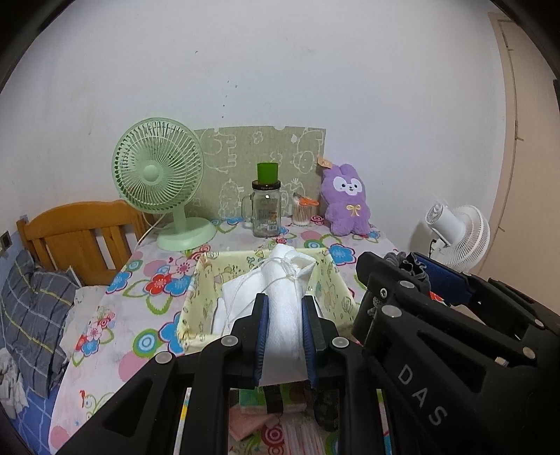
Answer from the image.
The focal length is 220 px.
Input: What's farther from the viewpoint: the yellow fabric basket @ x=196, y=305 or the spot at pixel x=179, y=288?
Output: spot at pixel x=179, y=288
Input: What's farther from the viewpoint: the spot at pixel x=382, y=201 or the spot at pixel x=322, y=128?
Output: spot at pixel x=382, y=201
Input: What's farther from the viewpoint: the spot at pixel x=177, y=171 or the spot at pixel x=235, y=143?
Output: spot at pixel x=235, y=143
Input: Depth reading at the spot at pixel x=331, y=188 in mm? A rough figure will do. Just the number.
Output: 580
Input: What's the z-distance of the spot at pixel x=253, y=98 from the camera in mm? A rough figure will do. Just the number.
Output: 501
